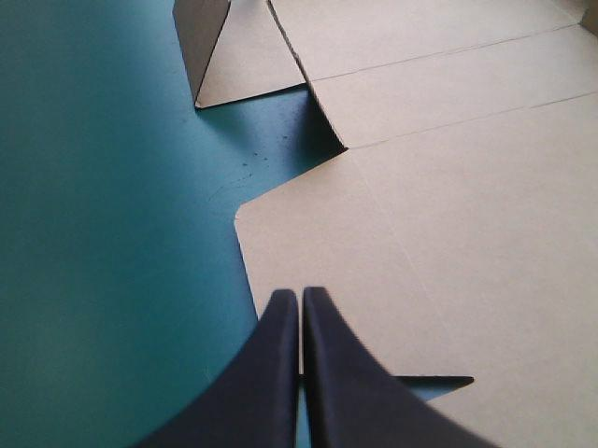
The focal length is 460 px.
### Which is closer to where the photo was taken from, the teal-green cover at (104,243) or the spot at (145,419)? Tell me briefly.
The nearer one is the spot at (145,419).

### Which is the far one, the spot at (416,241) or the spot at (168,19)? Tell me briefly.
My answer is the spot at (168,19).

### Between the spot at (275,275) and the spot at (540,152), what's closest to the camera? Tell me briefly.
The spot at (275,275), by the look of it.

### Say how much deeper the spot at (76,273) sits than the spot at (238,390). Tell me briefly.
Looks like 22.5 centimeters.

